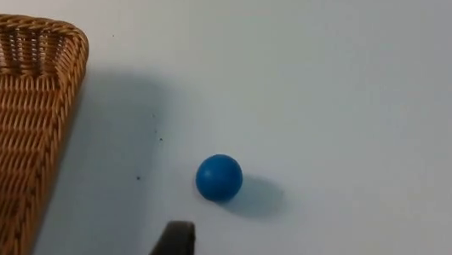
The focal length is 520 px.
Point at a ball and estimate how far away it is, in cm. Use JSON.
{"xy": [219, 177], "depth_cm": 46.0}
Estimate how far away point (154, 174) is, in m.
0.502
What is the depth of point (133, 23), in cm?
62.4
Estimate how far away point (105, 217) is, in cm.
47.3
